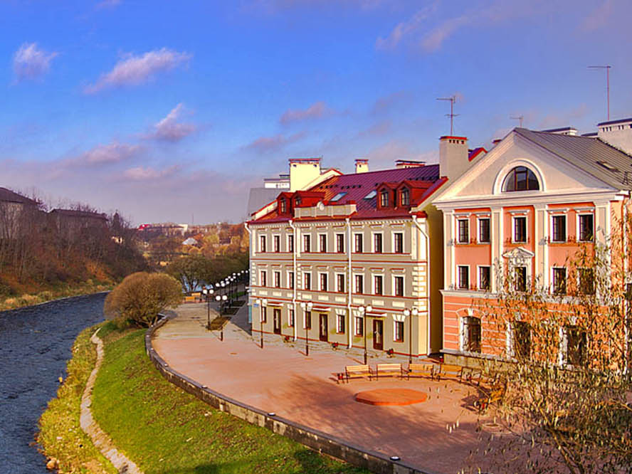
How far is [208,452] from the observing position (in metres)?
20.4

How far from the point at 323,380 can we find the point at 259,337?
503 inches

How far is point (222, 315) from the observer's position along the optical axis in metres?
50.2

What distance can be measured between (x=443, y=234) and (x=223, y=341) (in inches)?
550

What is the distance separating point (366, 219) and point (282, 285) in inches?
317

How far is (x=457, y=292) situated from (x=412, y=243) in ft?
11.8

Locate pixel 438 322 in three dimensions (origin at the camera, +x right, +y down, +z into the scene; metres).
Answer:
(5.44, 3.81, 31.80)

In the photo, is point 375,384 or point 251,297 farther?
point 251,297

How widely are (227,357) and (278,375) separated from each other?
537 cm

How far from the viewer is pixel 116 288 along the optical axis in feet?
158

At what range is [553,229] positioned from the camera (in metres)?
26.8

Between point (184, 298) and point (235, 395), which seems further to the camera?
point (184, 298)

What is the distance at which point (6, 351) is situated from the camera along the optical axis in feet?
135

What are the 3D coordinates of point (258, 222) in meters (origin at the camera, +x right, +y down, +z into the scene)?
(-3.43, -0.86, 41.34)

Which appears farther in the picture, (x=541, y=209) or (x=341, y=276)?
(x=341, y=276)

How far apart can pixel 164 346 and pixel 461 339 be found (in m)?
16.0

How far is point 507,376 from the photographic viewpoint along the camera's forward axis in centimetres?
1148

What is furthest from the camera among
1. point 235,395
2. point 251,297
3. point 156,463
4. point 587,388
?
point 251,297

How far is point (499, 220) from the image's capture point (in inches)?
1110

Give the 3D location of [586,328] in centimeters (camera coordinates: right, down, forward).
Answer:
(400, 137, 1078)

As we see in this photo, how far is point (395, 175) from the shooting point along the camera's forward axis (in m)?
38.0

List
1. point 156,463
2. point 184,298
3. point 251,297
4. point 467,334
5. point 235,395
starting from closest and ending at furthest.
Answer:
point 156,463 < point 235,395 < point 467,334 < point 251,297 < point 184,298

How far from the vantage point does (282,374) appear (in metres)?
28.6
